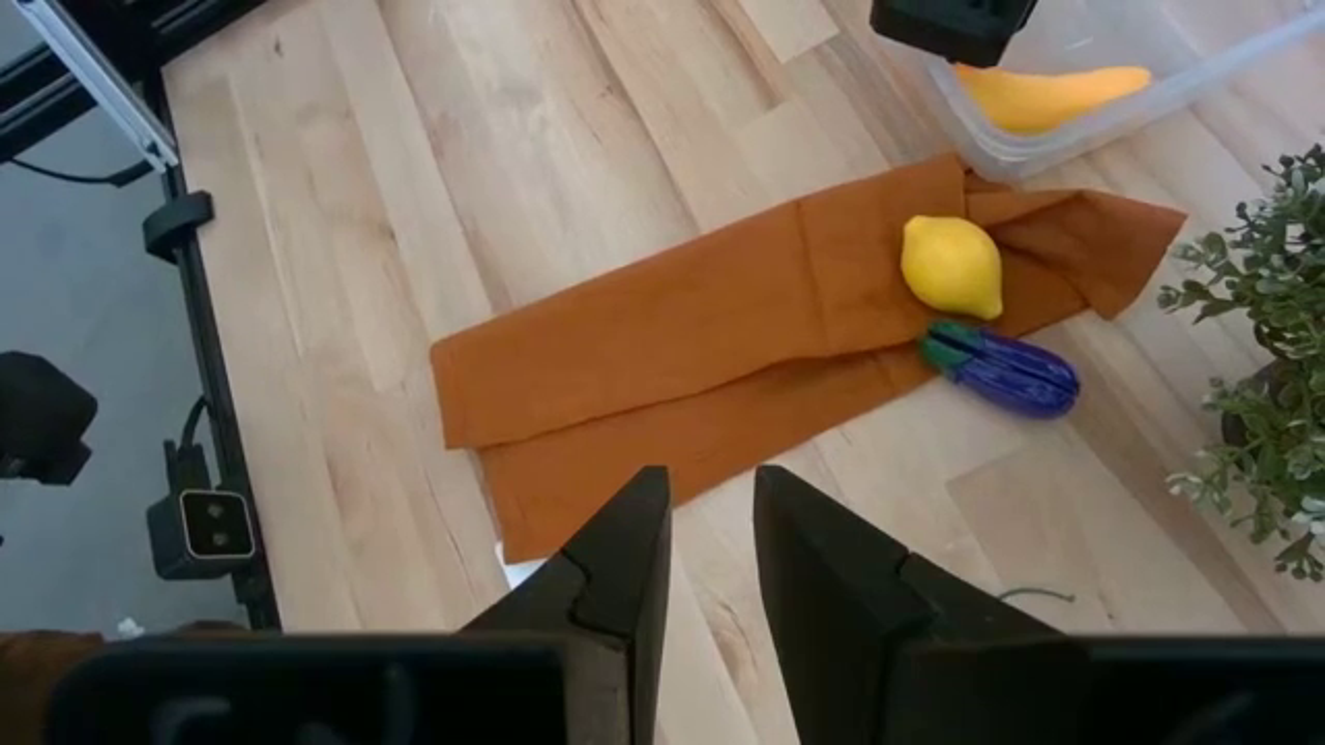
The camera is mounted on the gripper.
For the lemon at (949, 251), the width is 4.6 cm.
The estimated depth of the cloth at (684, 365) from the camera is 37.7 cm.
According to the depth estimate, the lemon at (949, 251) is 32.9 cm from the camera.
